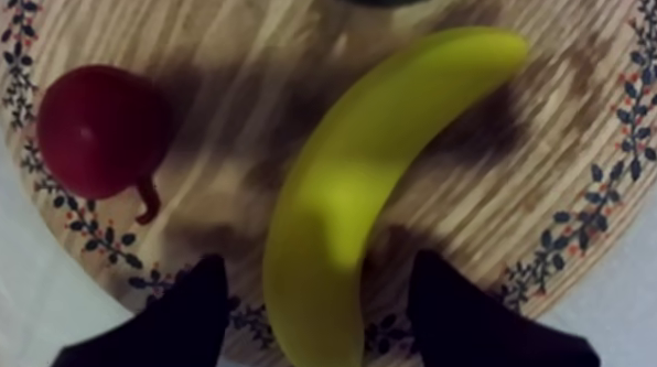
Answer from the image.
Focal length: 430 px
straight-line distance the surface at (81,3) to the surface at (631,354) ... 34.4 cm
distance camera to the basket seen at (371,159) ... Not in this picture
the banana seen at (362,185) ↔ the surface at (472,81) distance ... 5.3 cm
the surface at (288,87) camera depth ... 16.9 cm
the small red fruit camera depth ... 13.2 cm
